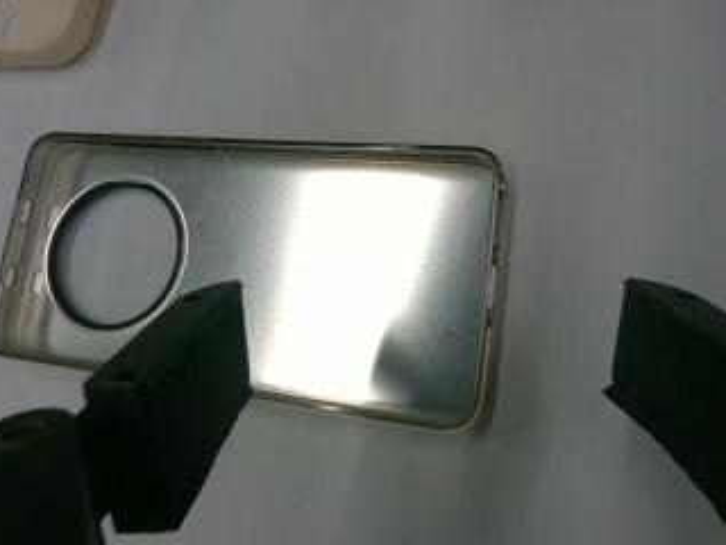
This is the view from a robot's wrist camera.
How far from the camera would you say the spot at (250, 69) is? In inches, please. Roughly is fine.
~7 inches
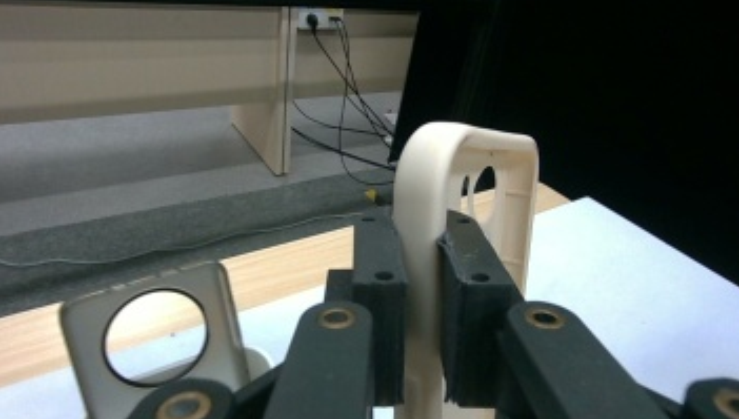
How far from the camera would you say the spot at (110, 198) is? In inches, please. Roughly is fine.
~64 inches
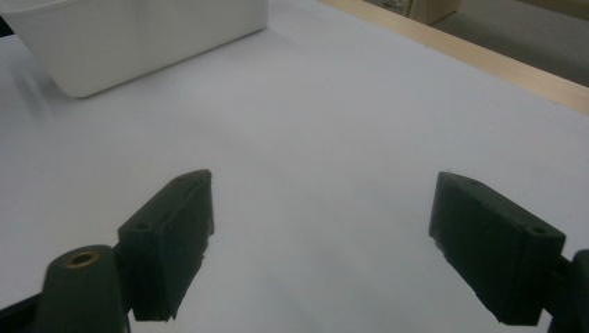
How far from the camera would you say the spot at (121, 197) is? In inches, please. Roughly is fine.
~9 inches
